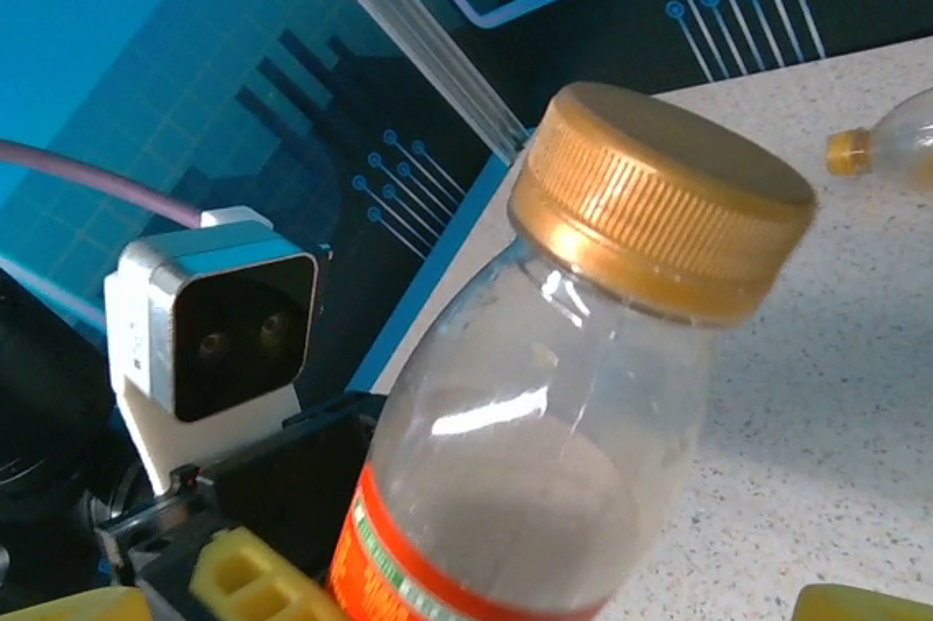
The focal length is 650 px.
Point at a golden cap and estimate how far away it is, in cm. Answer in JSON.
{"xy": [666, 193], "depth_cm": 7.4}
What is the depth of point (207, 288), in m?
0.15
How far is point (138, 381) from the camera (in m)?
0.16
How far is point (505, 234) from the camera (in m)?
0.76
